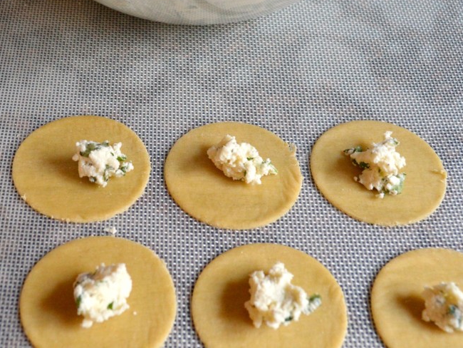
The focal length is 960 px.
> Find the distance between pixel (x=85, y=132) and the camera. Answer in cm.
47.6
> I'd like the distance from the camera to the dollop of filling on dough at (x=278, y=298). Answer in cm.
41.1
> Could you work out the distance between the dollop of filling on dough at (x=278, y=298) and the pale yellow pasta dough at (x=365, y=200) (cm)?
7.4
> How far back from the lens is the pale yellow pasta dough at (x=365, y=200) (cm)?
45.5
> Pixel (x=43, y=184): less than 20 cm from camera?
no
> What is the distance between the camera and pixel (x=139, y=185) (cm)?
45.6
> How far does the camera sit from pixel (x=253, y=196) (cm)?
45.3
